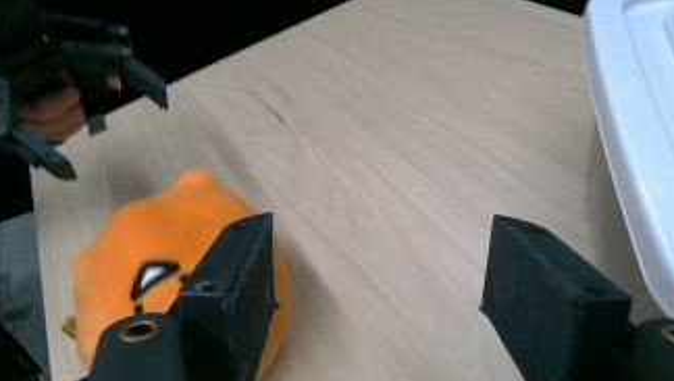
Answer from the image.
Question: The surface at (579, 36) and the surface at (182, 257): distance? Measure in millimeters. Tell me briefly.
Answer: The real-world distance between the surface at (579, 36) and the surface at (182, 257) is approximately 463 millimeters.

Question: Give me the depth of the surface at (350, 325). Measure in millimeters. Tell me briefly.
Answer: From where the picture was taken, the surface at (350, 325) is about 291 millimeters away.

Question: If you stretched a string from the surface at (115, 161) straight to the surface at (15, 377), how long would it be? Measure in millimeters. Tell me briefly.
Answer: The distance from the surface at (115, 161) to the surface at (15, 377) is 312 millimeters.

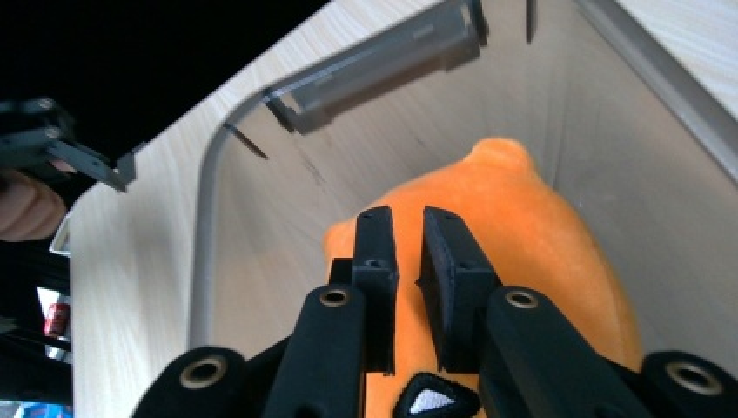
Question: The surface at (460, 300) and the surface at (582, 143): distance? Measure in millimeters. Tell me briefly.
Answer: The real-world distance between the surface at (460, 300) and the surface at (582, 143) is approximately 126 millimeters.

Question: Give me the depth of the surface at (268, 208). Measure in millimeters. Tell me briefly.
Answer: From where the picture was taken, the surface at (268, 208) is about 315 millimeters away.

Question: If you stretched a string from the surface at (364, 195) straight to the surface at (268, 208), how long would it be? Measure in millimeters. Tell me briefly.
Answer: The distance from the surface at (364, 195) to the surface at (268, 208) is 86 millimeters.

